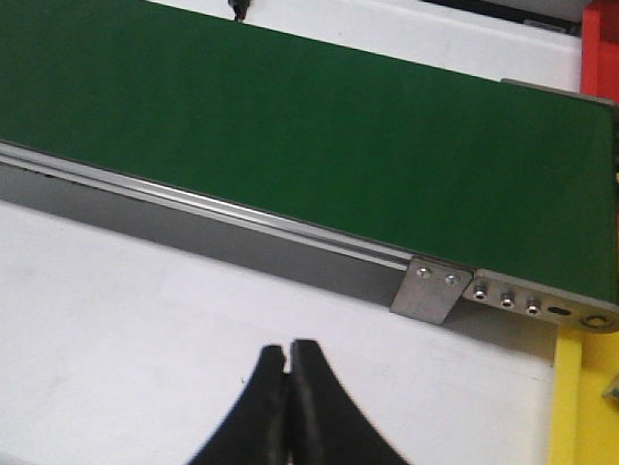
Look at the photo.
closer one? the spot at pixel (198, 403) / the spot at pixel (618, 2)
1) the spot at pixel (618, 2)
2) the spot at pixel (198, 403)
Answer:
2
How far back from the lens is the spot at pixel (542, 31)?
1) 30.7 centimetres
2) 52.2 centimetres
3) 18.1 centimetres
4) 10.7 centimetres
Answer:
2
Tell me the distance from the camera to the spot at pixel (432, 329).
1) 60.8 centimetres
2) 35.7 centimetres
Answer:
2
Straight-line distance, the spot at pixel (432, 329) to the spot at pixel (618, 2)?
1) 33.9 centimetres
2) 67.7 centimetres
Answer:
1
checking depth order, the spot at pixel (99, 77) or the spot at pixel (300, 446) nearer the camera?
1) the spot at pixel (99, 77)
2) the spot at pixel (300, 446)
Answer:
2
